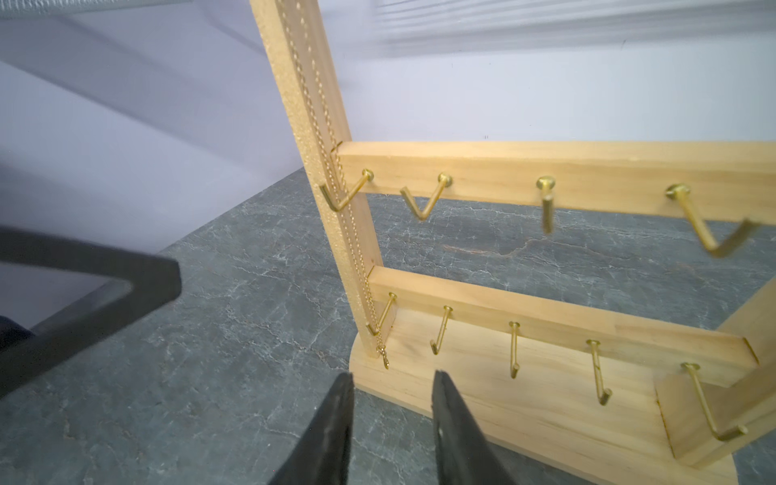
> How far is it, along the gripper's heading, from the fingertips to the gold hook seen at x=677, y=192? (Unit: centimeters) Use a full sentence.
Looking down the gripper's axis, the fingertips are behind the gold hook seen at x=677, y=192 by 2.4 cm.
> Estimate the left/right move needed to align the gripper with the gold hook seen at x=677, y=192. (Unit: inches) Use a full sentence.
The side-to-side move that centers the gripper on the gold hook seen at x=677, y=192 is 3.7 in right.
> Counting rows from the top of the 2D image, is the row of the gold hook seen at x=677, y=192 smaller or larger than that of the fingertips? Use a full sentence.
The row number is smaller for the gold hook seen at x=677, y=192.
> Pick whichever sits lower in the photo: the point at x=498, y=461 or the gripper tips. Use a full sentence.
In the photo, the point at x=498, y=461 appears lower than the gripper tips.
